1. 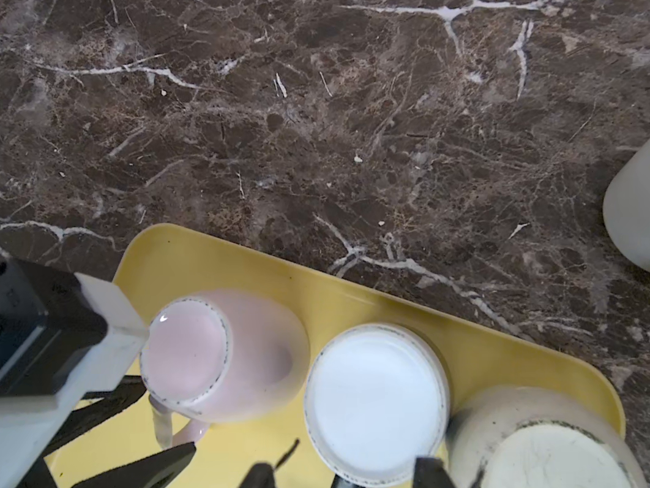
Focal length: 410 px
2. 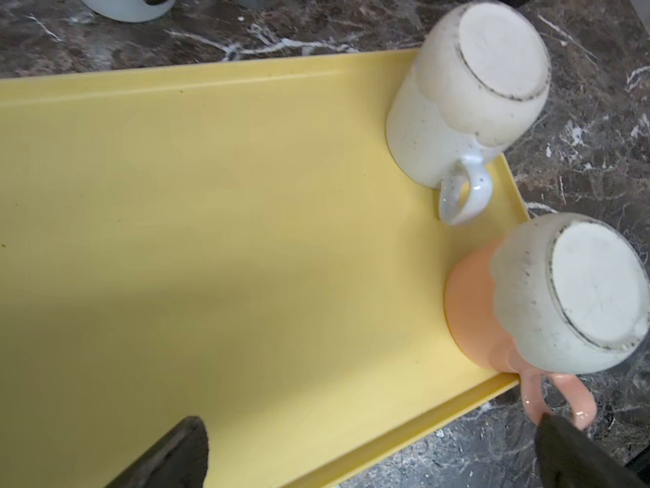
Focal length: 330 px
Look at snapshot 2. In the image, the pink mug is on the right.
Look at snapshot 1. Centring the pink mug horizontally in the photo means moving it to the right.
